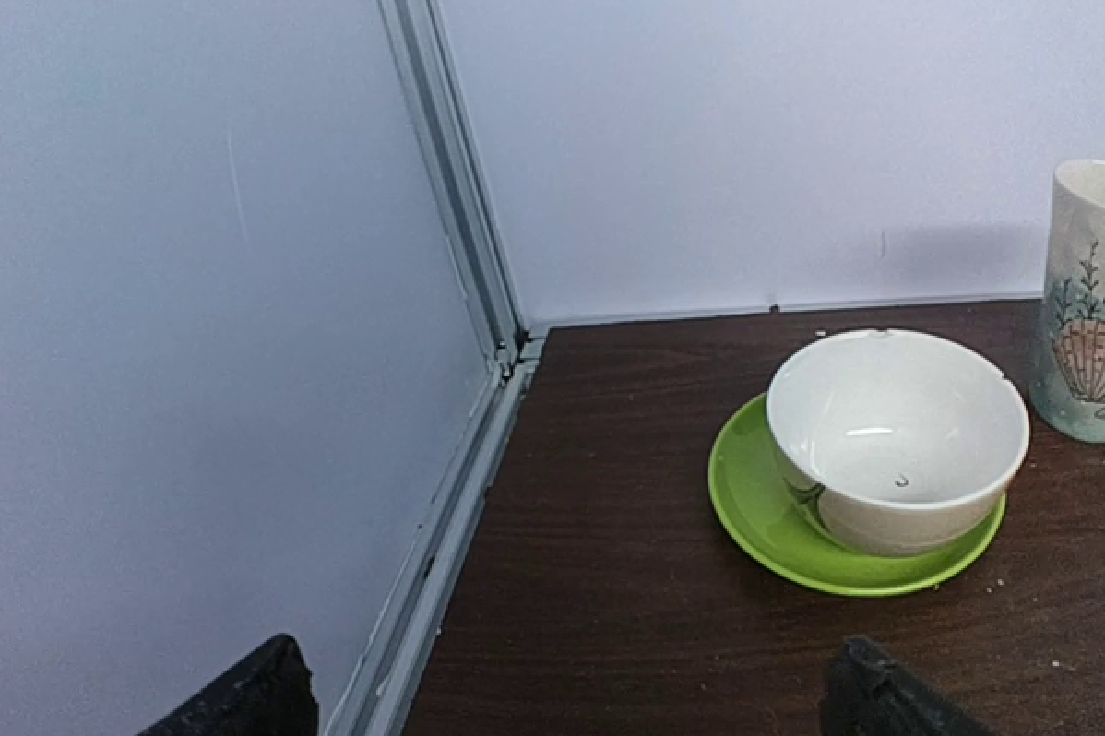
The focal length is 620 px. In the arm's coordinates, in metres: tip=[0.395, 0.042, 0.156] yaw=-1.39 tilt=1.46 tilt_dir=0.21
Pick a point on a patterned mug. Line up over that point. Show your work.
Patterned mug: at (1085, 351)
Going straight down, the gripper lands: below the image
Error right in the image: about 0.257 m
Error up in the image: about 0.160 m
Image right, in the arm's axes = (cos(yaw), sin(yaw)) = (cos(-1.39), sin(-1.39)) = (0.180, -0.984)
Image up, in the arm's axes = (-sin(yaw), cos(yaw)) = (0.984, 0.180)
Move = error right * image right + error up * image up = 0.257 * (0.180, -0.984) + 0.160 * (0.984, 0.180) = (0.204, -0.224) m
New position = tip + move = (0.395, 0.042) + (0.204, -0.224) = (0.599, -0.182) m
Length of the move = sqrt(0.204^2 + (-0.224)^2) = 0.303 m
Lined up before moving (within 0.02 m)? 0.303 >= 0.02, so no
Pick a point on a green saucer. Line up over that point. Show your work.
Green saucer: at (749, 493)
Going straight down, the gripper lands: below the image
Error right in the image: about 0.065 m
Error up in the image: about 0.162 m
Image right, in the arm's axes = (cos(yaw), sin(yaw)) = (cos(-1.39), sin(-1.39)) = (0.180, -0.984)
Image up, in the arm's axes = (-sin(yaw), cos(yaw)) = (0.984, 0.180)
Move = error right * image right + error up * image up = 0.065 * (0.180, -0.984) + 0.162 * (0.984, 0.180) = (0.171, -0.035) m
New position = tip + move = (0.395, 0.042) + (0.171, -0.035) = (0.566, 0.007) m
Length of the move = sqrt(0.171^2 + (-0.035)^2) = 0.175 m
Lined up before moving (within 0.02 m)? 0.175 >= 0.02, so no
